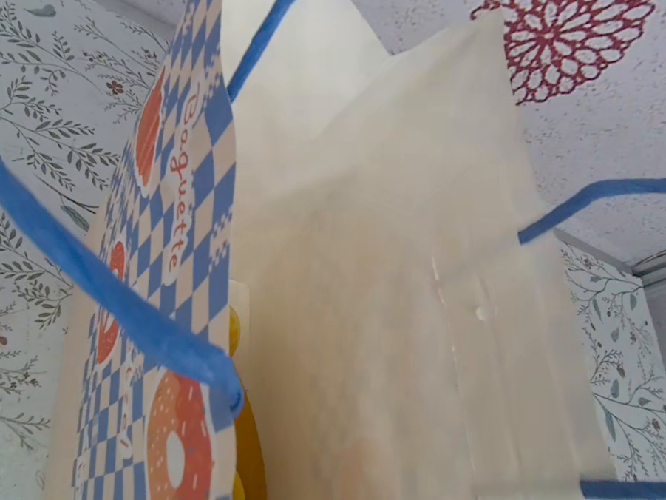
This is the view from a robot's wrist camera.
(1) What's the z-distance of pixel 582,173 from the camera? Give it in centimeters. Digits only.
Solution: 76.3
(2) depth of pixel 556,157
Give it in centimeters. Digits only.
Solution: 73.9
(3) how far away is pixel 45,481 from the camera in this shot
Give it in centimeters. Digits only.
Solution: 27.5
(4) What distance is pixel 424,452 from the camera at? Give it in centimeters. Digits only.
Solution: 20.0
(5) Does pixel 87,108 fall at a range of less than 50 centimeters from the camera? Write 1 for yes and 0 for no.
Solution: 1
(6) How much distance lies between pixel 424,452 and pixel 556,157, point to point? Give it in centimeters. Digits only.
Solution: 61.9
